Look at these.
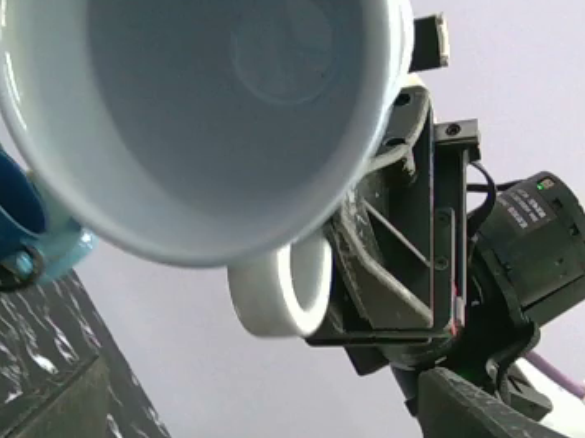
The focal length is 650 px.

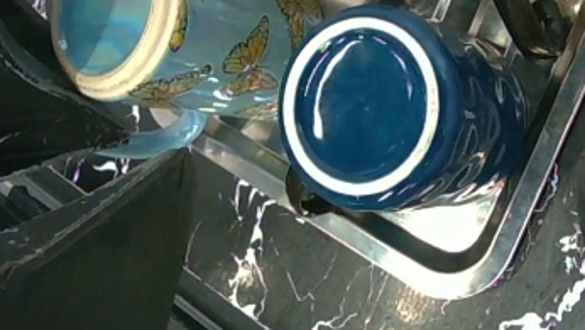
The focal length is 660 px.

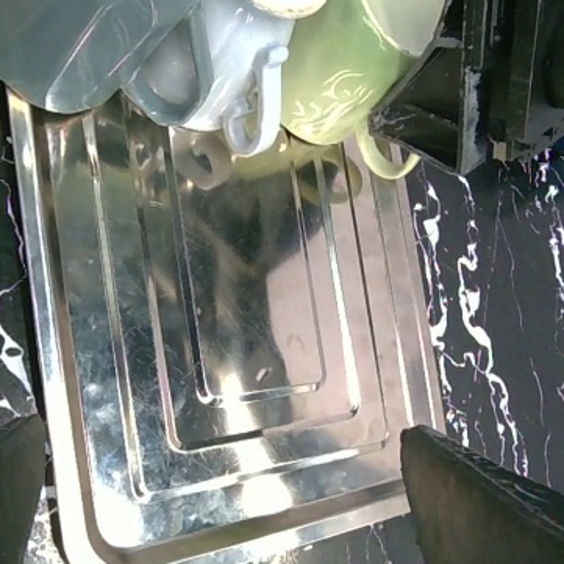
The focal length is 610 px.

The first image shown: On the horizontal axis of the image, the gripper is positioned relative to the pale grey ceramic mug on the right.
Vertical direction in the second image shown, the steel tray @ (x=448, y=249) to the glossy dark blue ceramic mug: up.
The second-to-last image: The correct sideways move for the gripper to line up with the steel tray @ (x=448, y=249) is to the right.
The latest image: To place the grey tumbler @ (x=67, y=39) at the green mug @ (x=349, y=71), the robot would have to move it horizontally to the right in the image.
